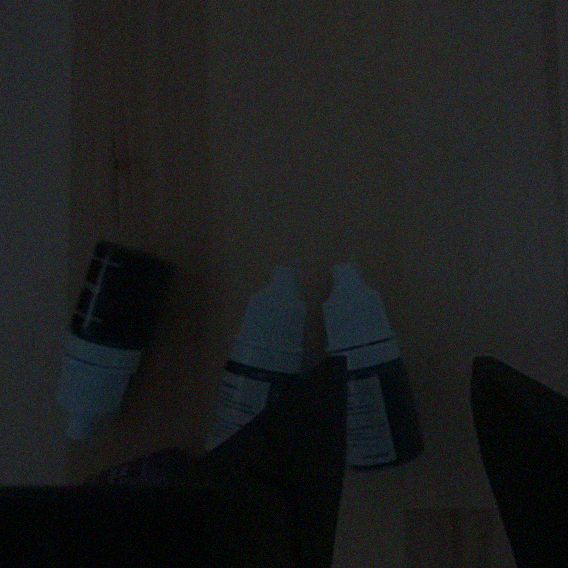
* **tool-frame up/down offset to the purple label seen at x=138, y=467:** 32 mm down
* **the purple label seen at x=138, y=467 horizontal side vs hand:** Left
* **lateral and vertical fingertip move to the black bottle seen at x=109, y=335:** 70 mm left / 3 mm up
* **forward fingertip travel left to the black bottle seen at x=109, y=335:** 13 mm
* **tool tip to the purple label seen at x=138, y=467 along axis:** 8 mm
